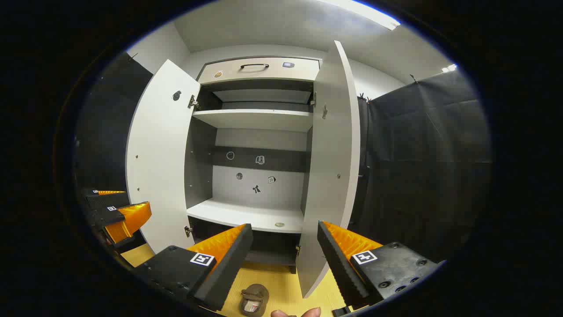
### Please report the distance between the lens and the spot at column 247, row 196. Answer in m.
It's 0.733 m away.

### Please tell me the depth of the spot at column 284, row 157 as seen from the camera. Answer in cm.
It's about 73.4 cm away.

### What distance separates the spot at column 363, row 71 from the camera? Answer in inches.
It's about 46.5 in away.

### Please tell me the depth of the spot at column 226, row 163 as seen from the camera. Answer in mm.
Depth: 734 mm.

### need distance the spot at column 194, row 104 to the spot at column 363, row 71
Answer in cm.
They're about 186.5 cm apart.

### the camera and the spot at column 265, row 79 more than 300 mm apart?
Yep.

